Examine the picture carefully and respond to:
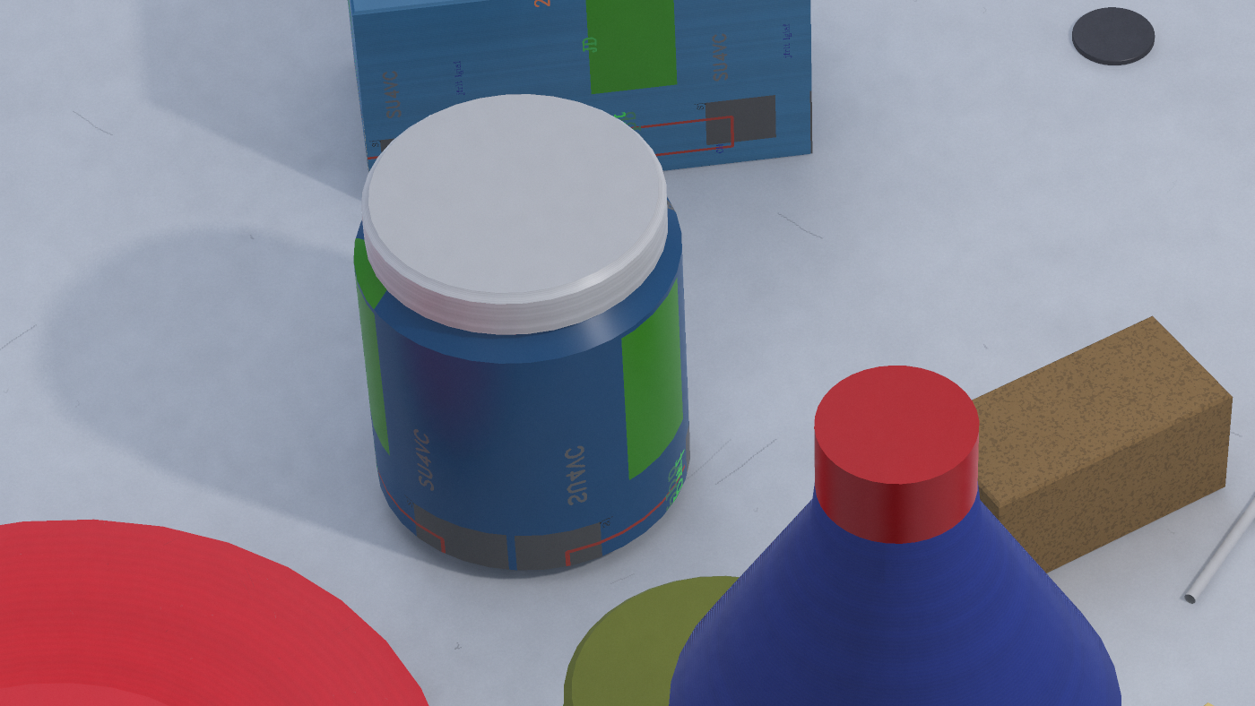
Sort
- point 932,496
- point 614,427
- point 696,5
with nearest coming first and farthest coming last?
point 932,496, point 614,427, point 696,5

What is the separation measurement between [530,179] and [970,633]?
0.363 meters

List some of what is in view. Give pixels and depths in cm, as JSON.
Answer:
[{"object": "box", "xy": [1102, 443], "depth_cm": 118.6}, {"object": "jar", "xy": [523, 331], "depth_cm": 114.4}]

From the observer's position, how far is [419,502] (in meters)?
1.201

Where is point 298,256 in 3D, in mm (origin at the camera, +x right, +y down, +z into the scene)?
(-95, -28, 1301)

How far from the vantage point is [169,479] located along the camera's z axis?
48.83 inches

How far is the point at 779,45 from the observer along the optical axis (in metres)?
1.291

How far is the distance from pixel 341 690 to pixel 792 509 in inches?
5.52

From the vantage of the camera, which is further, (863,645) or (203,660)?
(203,660)

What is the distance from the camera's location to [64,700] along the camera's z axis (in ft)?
3.870

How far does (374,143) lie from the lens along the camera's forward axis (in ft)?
4.259

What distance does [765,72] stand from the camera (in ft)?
4.258

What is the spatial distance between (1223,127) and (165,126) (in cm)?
31.5

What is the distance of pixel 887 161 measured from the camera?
51.99 inches

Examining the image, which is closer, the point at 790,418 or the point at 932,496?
the point at 932,496

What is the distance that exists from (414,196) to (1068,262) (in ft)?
0.725

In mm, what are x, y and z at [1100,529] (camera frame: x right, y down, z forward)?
(127, 48, 1203)

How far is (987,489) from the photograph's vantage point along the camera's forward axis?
1.176 meters
